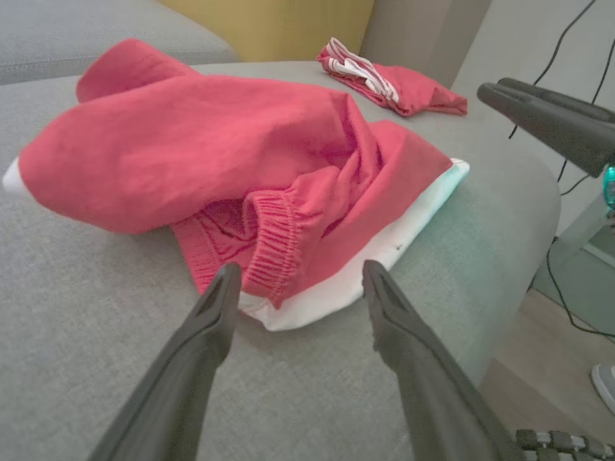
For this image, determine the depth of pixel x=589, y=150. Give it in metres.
I'd estimate 0.163 metres.
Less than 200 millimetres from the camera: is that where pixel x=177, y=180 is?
yes
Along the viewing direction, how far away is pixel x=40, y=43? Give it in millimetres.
Roughly 469 millimetres from the viewpoint.
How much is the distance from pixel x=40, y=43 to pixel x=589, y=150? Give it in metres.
It comes to 0.690 metres.
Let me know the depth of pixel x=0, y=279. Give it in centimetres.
Maybe 14.0 centimetres.
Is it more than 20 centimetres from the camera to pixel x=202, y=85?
no
